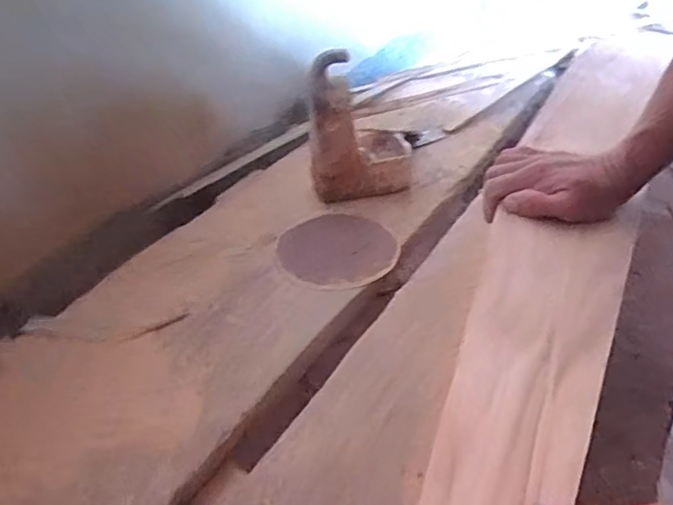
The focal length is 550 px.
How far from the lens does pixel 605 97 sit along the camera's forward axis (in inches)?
30.15

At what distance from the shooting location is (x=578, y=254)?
0.494 m

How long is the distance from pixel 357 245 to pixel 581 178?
1.109 feet

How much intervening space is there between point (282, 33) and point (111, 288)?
0.622 m

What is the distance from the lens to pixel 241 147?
0.999 metres

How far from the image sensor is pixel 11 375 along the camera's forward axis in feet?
1.963

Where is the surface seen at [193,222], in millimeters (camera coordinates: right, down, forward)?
(-211, -44, 812)

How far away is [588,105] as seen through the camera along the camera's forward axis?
29.84 inches

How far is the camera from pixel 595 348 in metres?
0.406

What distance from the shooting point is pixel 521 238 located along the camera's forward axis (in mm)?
519

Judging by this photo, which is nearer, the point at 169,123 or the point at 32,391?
the point at 32,391

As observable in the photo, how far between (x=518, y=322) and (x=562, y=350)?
0.039m

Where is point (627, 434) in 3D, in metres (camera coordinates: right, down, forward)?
(0.274, 0.171, 0.516)

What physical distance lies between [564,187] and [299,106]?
2.189 ft

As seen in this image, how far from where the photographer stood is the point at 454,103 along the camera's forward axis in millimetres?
1112

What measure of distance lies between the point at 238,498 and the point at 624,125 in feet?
2.173

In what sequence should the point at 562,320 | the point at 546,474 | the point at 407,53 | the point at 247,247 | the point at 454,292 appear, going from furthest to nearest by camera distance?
the point at 407,53
the point at 247,247
the point at 454,292
the point at 562,320
the point at 546,474

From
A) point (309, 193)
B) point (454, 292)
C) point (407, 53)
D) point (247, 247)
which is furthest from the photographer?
point (407, 53)

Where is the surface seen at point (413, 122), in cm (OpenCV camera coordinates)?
(14.4, -24.5, 103.5)

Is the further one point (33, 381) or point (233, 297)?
point (233, 297)

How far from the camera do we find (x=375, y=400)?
558 mm

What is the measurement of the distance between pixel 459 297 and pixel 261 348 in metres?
0.247

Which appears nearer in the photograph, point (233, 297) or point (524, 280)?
point (524, 280)
